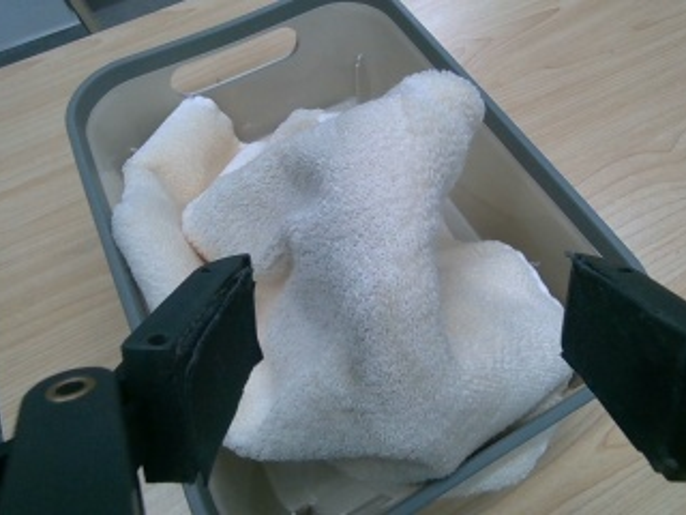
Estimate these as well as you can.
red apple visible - No
